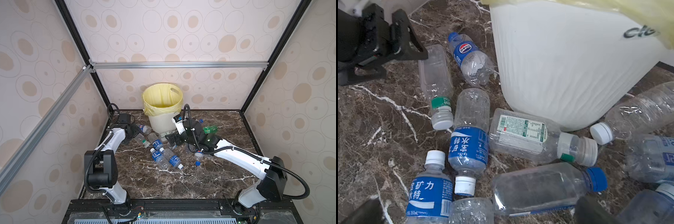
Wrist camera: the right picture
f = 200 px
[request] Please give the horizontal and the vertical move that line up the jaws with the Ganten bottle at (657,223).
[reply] right 0.216 m and down 0.150 m
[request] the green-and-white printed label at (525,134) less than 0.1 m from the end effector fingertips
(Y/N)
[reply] N
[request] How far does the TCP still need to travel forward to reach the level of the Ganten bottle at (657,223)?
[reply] approx. 0.084 m
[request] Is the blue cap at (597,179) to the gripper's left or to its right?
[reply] right
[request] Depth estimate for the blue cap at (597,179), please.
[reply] approx. 0.280 m
